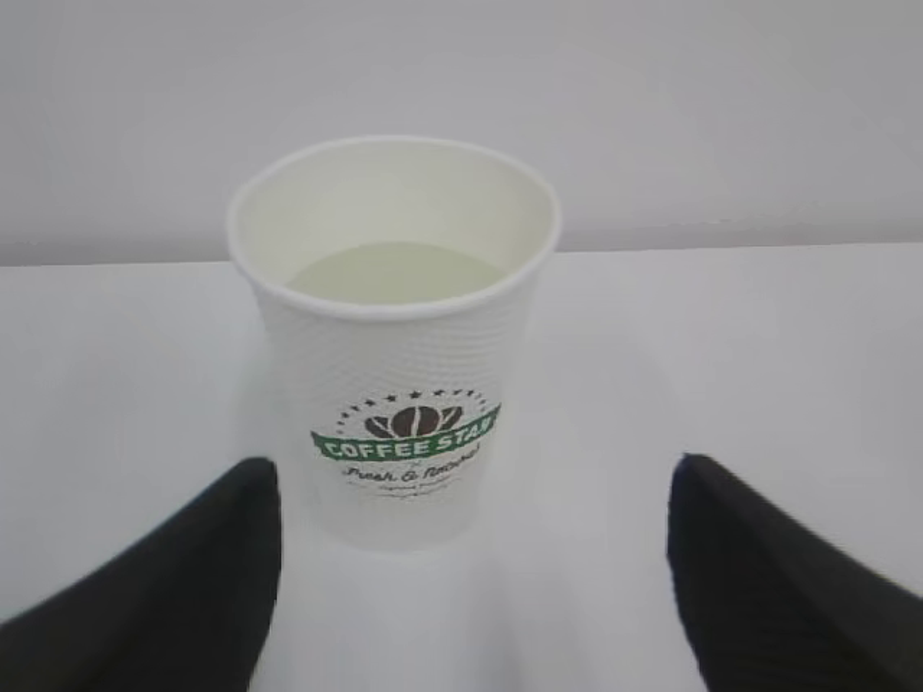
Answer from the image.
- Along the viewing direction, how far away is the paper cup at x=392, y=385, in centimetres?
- It's about 17.4 centimetres away.
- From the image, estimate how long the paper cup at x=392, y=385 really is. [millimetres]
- It's about 114 millimetres long.
